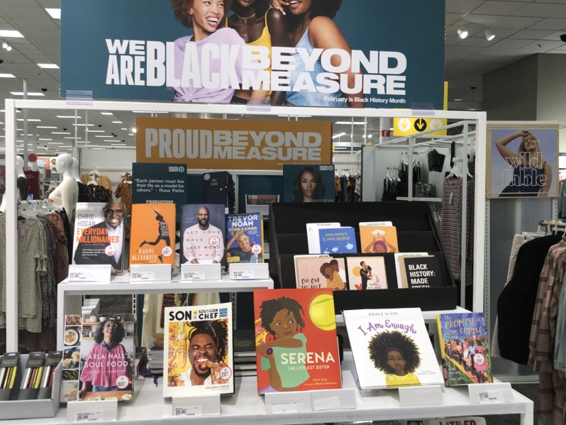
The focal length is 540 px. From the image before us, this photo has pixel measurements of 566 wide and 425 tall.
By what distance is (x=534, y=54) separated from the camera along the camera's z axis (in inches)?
363

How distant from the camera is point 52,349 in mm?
4234

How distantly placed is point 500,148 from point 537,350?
6.35 ft

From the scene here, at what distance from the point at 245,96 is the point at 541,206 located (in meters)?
3.23

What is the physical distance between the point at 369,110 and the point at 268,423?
123cm

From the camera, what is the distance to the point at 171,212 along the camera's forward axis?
6.58 feet

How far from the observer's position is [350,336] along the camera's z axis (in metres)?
1.84

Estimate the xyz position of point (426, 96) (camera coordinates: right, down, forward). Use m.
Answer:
(0.61, -0.49, 2.28)

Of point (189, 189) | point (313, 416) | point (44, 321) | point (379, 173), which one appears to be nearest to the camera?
point (313, 416)

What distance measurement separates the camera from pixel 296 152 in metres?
3.40

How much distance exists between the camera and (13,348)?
191 cm

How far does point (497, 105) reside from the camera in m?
10.3

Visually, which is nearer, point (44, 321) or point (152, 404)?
point (152, 404)

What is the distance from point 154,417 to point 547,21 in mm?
7890

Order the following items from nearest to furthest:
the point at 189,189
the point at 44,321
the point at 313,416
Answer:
the point at 313,416 < the point at 189,189 < the point at 44,321

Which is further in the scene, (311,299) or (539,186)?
(539,186)

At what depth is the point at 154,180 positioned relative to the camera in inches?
97.2

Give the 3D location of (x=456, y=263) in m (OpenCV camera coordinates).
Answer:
(1.48, 0.44, 4.57)

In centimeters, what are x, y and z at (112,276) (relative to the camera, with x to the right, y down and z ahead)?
(-61, 23, 190)

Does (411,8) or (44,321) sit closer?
(411,8)

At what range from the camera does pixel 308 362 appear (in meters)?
1.78

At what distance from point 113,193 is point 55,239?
2697 mm

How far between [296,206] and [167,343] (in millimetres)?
798
